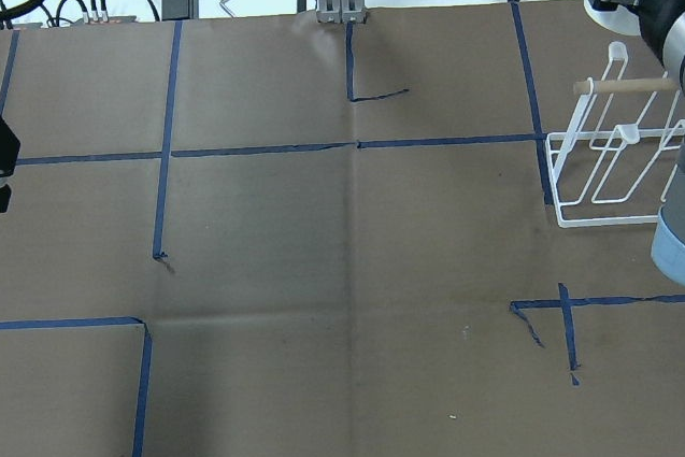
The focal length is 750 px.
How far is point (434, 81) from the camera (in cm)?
102.3
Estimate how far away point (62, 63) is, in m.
1.076
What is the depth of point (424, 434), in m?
0.821
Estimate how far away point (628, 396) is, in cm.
82.7
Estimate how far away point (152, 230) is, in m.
0.945
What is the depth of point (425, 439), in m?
0.819
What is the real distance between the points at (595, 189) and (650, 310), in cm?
15.8
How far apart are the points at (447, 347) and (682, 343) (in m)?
0.262
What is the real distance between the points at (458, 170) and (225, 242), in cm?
30.9
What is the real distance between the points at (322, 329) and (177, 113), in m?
0.384
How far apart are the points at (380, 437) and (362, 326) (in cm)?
13.3
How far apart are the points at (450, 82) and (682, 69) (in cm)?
48.6
